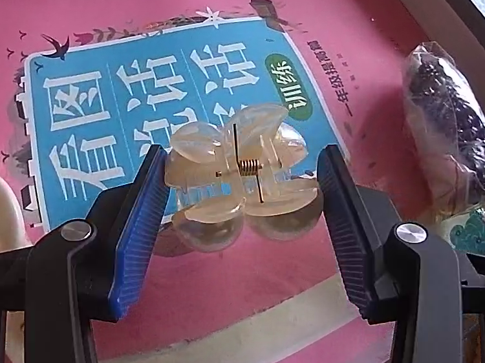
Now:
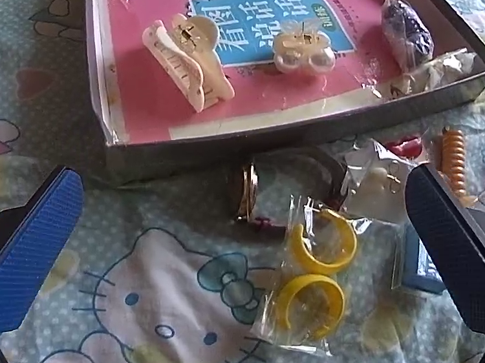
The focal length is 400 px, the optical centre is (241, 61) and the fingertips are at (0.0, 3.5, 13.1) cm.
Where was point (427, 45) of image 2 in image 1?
out of view
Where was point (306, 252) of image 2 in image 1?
out of view
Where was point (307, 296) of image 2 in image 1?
out of view
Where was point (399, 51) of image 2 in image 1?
[440, 173]
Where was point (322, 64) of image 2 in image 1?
[282, 225]
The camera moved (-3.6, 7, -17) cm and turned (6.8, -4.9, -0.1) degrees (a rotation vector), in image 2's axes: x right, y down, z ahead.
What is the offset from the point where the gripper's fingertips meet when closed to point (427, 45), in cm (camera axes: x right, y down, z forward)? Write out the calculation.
Match in image 1: out of view, so can't triangulate
Estimated depth ≈ 29.0 cm
Right of the camera ≈ 14.7 cm
Down from the camera ≈ -1.3 cm
From the fingertips = (right, down, depth) - fingertips = (14.7, -1.3, 29.0) - (0.0, 3.5, 13.1) = (14.7, -4.8, 15.9) cm
Between the fingers? no
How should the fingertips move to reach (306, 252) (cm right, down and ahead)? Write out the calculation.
Match in image 1: out of view, so can't triangulate
Estimated depth ≈ 18.6 cm
Right of the camera ≈ 3.4 cm
Down from the camera ≈ 9.8 cm
From the fingertips = (right, down, depth) - fingertips = (3.4, 9.8, 18.6) - (0.0, 3.5, 13.1) = (3.4, 6.3, 5.5) cm
Between the fingers? no
